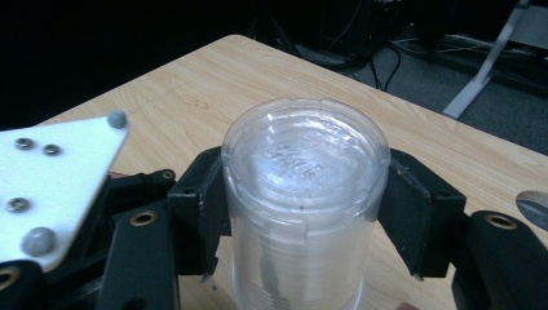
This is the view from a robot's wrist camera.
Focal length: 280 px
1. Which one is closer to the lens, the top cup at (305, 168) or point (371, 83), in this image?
Closer: the top cup at (305, 168)
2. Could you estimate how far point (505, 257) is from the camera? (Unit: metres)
About 0.056 m from the camera.
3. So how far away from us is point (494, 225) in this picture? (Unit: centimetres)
About 6.5 cm.
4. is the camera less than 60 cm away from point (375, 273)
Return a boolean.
True
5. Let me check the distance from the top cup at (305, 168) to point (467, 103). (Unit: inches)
Estimated: 60.2 in.
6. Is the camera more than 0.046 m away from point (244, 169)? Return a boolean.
True
